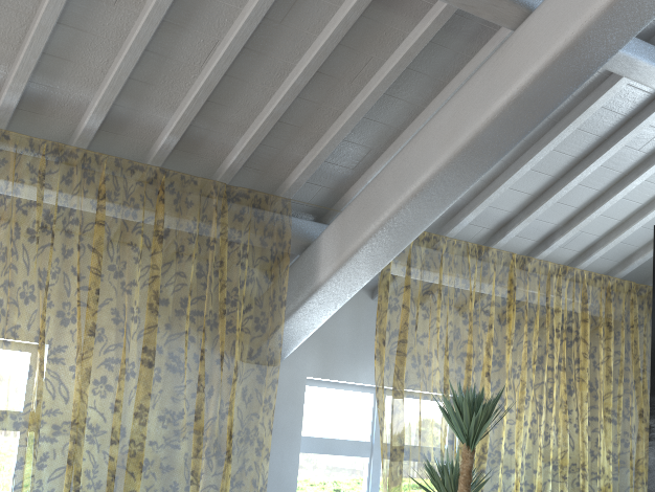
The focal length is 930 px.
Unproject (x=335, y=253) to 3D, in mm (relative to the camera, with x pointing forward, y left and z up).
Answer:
(5395, -45, -46)

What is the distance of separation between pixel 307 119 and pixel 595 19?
1.69m

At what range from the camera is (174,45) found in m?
4.52

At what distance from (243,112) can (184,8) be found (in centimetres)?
79

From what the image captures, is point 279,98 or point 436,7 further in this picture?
point 279,98

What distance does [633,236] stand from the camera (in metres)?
6.81

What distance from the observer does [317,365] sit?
21.2 feet

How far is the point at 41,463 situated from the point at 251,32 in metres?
6.61

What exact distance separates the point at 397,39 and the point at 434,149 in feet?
1.93

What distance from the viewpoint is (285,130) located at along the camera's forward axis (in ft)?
17.0

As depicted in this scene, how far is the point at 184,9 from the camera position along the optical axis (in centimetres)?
435

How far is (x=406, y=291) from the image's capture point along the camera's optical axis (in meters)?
16.6

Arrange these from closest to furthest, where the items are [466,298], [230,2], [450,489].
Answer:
1. [230,2]
2. [450,489]
3. [466,298]

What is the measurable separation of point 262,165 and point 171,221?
5.43 meters

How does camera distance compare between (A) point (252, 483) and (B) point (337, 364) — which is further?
(A) point (252, 483)

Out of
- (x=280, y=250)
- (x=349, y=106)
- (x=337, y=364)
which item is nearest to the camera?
(x=349, y=106)

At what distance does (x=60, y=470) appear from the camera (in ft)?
31.6

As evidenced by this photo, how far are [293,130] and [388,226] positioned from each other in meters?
0.76

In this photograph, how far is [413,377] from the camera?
39.8ft

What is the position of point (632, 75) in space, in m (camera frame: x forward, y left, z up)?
(4.90, -1.59, 0.89)

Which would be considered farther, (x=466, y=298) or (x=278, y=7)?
(x=466, y=298)

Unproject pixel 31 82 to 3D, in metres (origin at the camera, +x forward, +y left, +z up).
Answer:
(4.56, 1.45, 0.80)

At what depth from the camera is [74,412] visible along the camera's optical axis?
13327 mm
